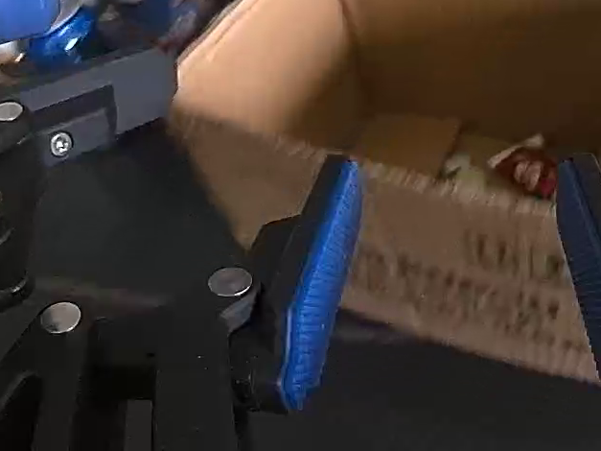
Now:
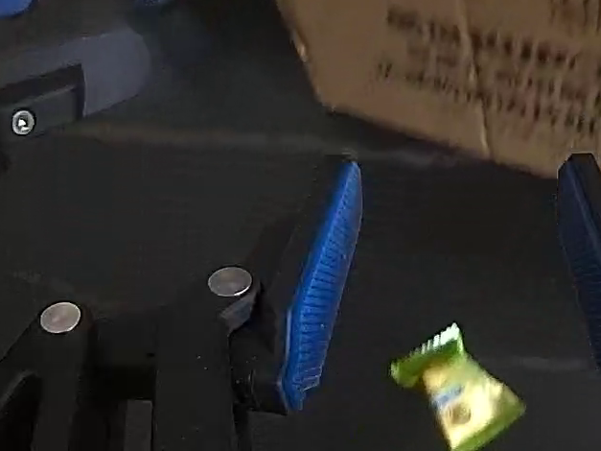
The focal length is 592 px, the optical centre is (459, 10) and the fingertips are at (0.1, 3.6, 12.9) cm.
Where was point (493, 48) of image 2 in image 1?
[418, 273]
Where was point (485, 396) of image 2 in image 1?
out of view
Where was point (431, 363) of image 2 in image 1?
out of view
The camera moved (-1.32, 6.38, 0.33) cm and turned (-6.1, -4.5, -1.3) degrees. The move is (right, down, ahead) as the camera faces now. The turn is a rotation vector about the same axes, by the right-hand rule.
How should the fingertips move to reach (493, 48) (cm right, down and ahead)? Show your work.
Match in image 1: (418, 273)
Lens distortion: too large to triangulate
Estimated depth ≈ 21.9 cm
Right of the camera = (x − centre x) × depth ÷ focal length = (493 − 459) × 21.9 ÷ 592 = 1.3 cm
Down from the camera = (y − centre y) × depth ÷ focal length = (48 − 10) × 21.9 ÷ 592 = 1.4 cm
Offset = (right, down, depth) − fingertips = (1.3, 1.4, 21.9) − (0.1, 3.6, 12.9) = (1.2, -2.2, 9.0) cm
Between the fingers? no
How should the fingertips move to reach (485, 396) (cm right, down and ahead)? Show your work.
Match in image 1: out of view, so can't triangulate
Estimated depth ≈ 18.7 cm
Right of the camera ≈ 1.0 cm
Down from the camera ≈ 14.4 cm
Offset = (right, down, depth) − fingertips = (1.0, 14.4, 18.7) − (0.1, 3.6, 12.9) = (0.9, 10.8, 5.8) cm
Between the fingers? no
